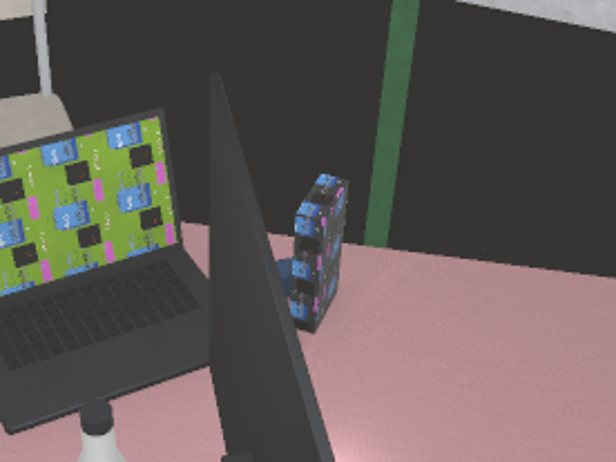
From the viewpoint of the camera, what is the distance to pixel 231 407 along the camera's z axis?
3.224 feet

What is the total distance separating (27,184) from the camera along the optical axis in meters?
1.344

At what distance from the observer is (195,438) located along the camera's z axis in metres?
1.228

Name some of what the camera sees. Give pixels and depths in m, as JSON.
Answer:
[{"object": "box", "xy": [318, 251], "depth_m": 1.301}, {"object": "laptop", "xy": [70, 268], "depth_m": 1.411}]

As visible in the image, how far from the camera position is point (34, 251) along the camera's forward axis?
4.515ft

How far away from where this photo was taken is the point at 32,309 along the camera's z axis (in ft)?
4.482

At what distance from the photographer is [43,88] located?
8.966 ft

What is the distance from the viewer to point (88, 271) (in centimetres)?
142.6

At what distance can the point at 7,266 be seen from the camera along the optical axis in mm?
1363
